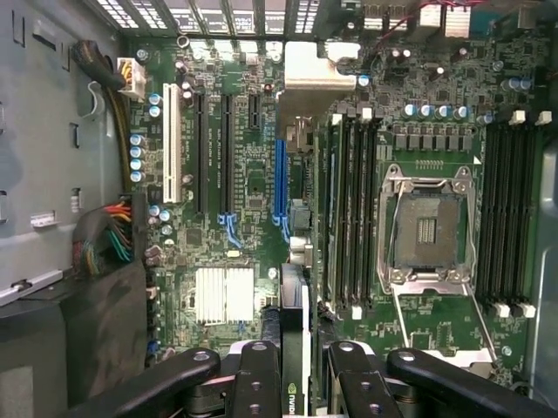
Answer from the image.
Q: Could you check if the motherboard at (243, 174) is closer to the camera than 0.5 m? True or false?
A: True
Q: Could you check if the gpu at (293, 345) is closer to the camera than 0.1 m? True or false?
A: False
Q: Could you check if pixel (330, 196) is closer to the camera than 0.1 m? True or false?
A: False
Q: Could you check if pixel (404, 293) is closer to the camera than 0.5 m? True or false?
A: True
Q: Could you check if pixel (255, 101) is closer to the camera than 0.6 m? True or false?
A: True
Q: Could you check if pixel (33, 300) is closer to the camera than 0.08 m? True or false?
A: False
